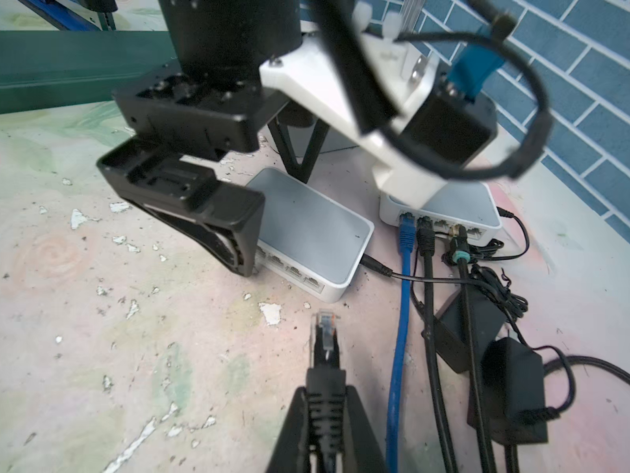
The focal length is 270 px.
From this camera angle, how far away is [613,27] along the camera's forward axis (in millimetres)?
361

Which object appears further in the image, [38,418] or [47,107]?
[47,107]

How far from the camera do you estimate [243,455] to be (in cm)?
13.0

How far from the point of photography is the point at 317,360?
0.301ft

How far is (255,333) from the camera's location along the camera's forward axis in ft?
0.545

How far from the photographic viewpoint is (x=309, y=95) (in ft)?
0.352

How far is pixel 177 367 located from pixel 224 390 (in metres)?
0.028

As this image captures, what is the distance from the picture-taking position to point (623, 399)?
0.201m

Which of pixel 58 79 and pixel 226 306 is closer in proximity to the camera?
pixel 226 306

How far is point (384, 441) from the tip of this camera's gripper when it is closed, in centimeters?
8.7

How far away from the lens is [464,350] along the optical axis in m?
0.166

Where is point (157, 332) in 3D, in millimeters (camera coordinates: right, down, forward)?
(-91, 52, 154)

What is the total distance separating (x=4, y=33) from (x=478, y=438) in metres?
0.449

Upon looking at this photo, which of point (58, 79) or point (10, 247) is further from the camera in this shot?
point (58, 79)

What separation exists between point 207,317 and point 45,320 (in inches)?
3.22

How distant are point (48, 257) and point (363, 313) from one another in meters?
0.203

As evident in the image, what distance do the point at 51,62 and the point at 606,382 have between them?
521mm

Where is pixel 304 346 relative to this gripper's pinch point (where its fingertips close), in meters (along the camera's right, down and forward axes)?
(-0.008, 0.012, 0.076)

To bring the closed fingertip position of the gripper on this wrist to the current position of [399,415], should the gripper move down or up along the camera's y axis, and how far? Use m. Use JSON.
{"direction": "down", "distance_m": 0.044}

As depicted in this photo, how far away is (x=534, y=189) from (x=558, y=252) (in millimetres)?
112

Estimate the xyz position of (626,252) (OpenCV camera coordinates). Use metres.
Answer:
(0.402, 0.019, 0.330)

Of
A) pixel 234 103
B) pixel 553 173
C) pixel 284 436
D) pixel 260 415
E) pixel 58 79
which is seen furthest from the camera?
pixel 553 173

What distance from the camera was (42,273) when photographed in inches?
6.27

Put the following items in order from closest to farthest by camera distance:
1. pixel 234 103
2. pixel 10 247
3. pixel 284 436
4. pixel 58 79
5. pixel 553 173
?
pixel 284 436, pixel 234 103, pixel 10 247, pixel 58 79, pixel 553 173

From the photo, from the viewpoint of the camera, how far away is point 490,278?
197 mm

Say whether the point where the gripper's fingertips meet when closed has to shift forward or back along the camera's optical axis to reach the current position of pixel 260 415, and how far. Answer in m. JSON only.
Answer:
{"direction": "forward", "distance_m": 0.049}

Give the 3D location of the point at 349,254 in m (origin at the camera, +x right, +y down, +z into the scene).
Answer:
(0.025, 0.013, 0.191)
